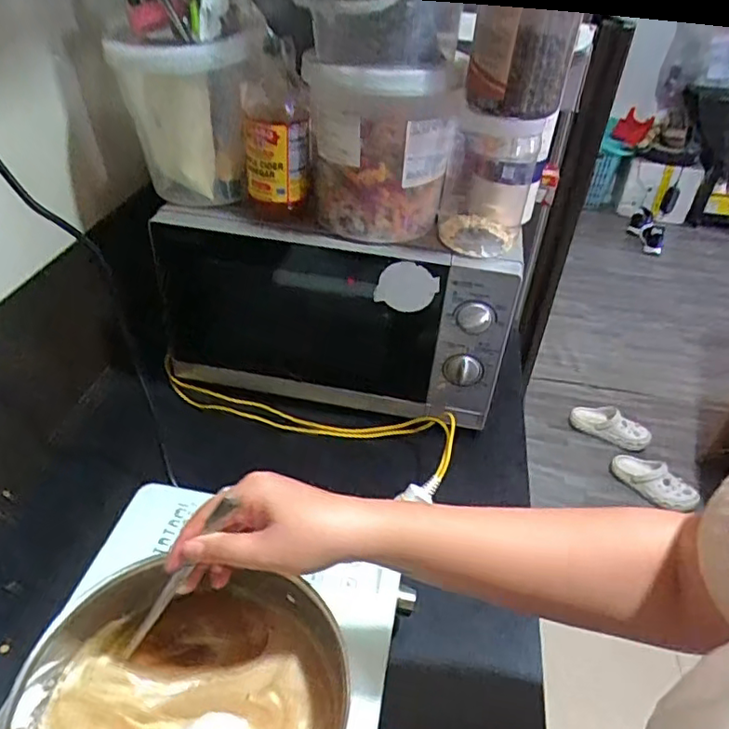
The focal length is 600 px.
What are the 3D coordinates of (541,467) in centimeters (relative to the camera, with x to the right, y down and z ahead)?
(54.7, 31.7, 184.1)

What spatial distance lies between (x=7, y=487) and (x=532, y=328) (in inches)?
30.51

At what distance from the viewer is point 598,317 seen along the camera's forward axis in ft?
7.76

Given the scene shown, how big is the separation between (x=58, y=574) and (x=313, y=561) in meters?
0.37

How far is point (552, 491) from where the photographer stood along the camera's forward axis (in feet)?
5.88

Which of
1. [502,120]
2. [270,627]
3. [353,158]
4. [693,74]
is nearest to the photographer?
[270,627]

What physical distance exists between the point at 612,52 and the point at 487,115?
0.27 metres

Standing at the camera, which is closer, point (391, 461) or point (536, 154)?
point (536, 154)

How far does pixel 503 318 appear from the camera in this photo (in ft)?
2.20

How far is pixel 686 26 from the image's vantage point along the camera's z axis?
6.895 ft

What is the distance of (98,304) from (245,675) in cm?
52.0

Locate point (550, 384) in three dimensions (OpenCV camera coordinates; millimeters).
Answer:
(664, 71, 2127)

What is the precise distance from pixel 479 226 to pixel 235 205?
11.41 inches

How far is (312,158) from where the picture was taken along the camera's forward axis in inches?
26.07

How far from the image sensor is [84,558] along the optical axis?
0.64m

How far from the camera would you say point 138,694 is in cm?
42.2

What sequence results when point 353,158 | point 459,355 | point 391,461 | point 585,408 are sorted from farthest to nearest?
point 585,408
point 391,461
point 459,355
point 353,158

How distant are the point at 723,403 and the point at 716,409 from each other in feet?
0.16

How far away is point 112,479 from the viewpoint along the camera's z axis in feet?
2.38

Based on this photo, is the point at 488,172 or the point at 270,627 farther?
the point at 488,172

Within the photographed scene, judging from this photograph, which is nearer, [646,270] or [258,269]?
[258,269]

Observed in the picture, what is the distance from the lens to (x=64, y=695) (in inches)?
16.11

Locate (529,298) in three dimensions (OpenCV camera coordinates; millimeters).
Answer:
(260, -105, 939)
